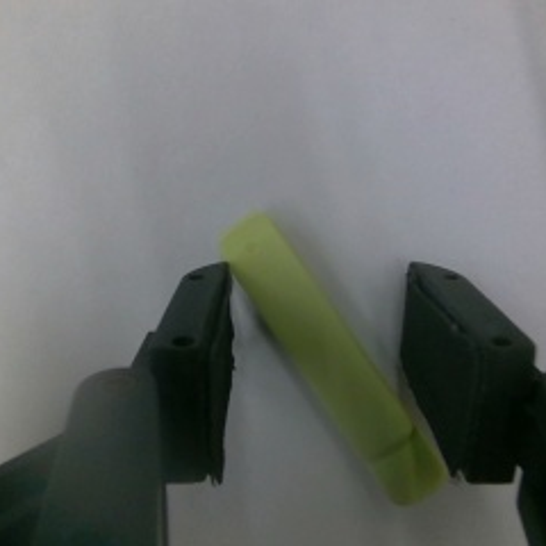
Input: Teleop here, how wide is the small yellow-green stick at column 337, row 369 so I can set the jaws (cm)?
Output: About 1.3 cm.
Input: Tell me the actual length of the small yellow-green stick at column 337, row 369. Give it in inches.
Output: About 2.7 in.
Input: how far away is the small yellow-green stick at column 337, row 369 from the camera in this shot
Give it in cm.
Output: About 10.3 cm.
